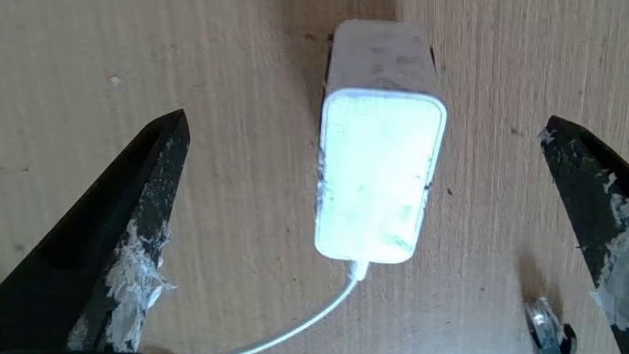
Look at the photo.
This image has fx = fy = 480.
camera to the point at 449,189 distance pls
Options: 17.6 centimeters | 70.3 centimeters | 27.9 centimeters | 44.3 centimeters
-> 17.6 centimeters
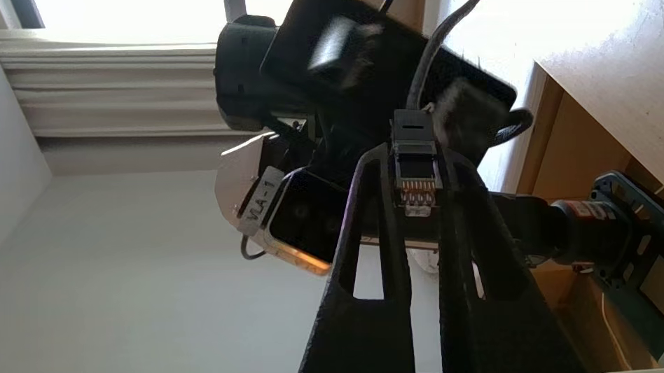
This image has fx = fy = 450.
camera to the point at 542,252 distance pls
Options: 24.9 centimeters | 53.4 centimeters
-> 53.4 centimeters
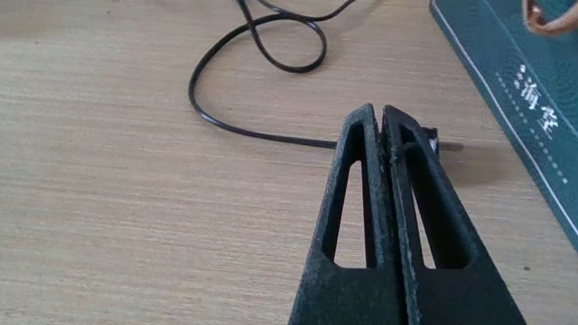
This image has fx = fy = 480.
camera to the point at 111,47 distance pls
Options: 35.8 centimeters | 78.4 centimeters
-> 35.8 centimeters
